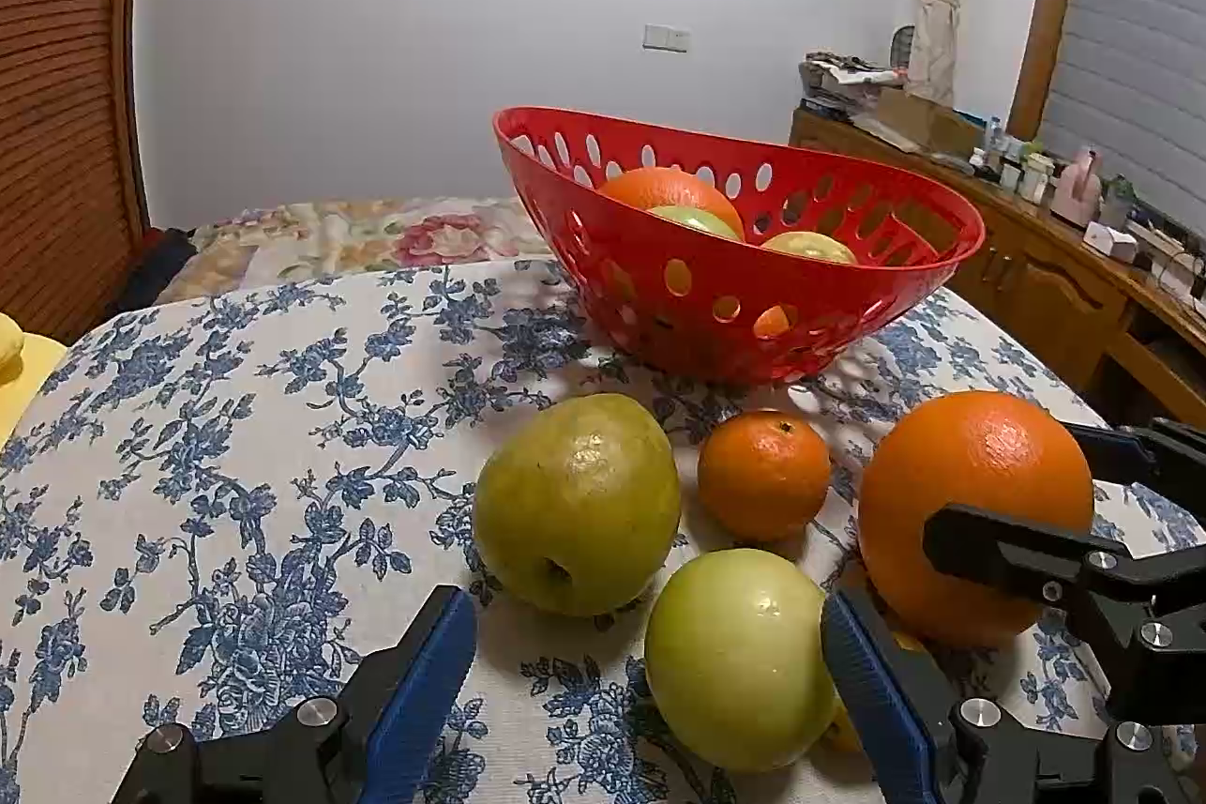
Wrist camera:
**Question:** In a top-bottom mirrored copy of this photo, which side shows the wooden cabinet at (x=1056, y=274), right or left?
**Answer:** right

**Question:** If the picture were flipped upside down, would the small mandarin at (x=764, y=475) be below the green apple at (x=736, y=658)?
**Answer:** yes

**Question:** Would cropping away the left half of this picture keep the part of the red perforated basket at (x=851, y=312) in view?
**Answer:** yes

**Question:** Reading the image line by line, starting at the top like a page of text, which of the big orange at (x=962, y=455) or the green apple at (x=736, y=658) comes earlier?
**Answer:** the big orange

